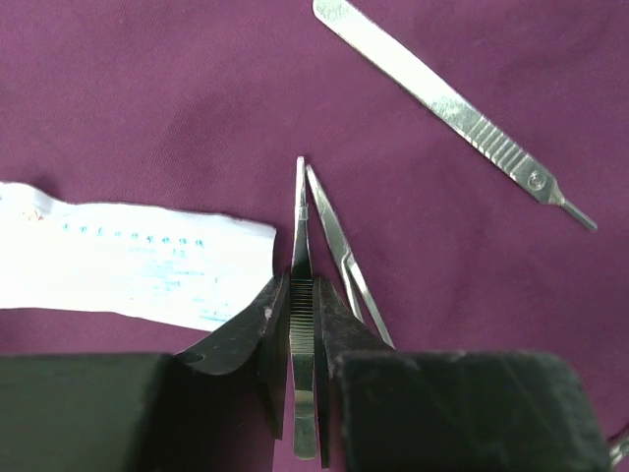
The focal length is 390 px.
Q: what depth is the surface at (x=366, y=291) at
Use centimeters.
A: about 14.3cm
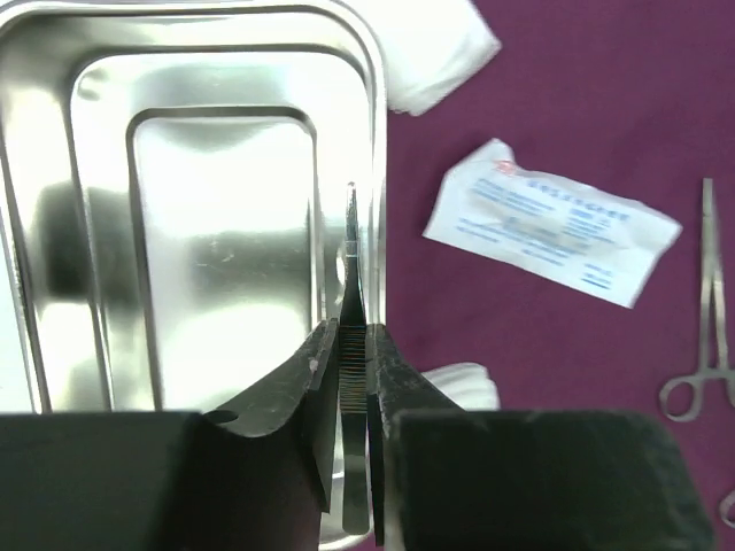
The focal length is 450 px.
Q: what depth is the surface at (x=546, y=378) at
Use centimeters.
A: about 23.8cm
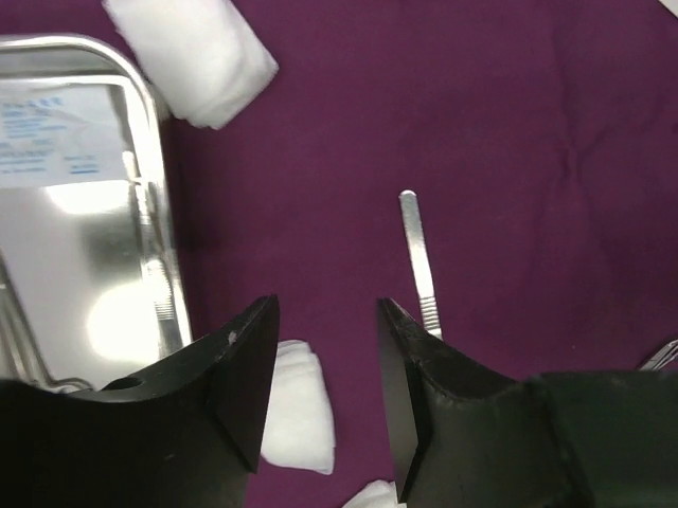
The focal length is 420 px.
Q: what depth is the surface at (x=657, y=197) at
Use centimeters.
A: about 24.2cm
